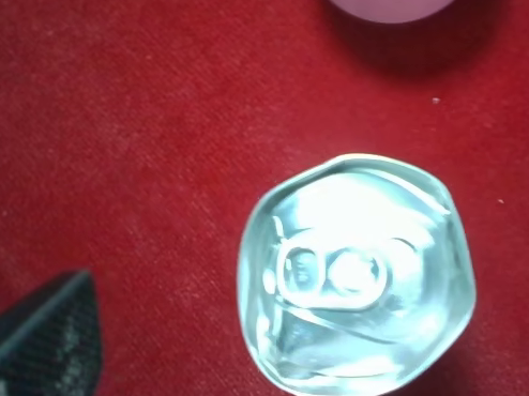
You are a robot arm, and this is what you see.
the tall slim red drink can seen at (x=354, y=288) camera depth = 14.0 cm
